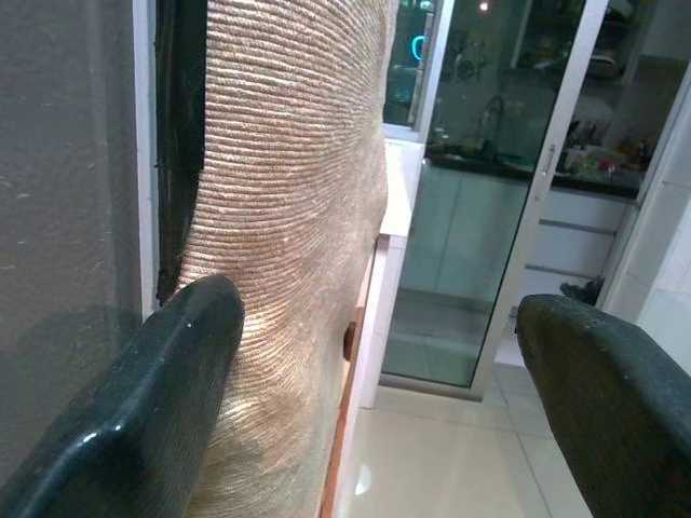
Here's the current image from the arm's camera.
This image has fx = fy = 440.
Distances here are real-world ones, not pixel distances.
distance the spot at pixel <181, 52> to the spot at pixel <70, 364>:
9cm.
distance the spot at pixel <55, 325> to the spot at pixel <187, 481>:
7cm.
distance the spot at pixel <530, 179> to the spot at pixel <214, 253>:
118cm.
sensor-to-spot at pixel <181, 52> distance:
9cm.
the spot at pixel <55, 325> depth value:
11cm.
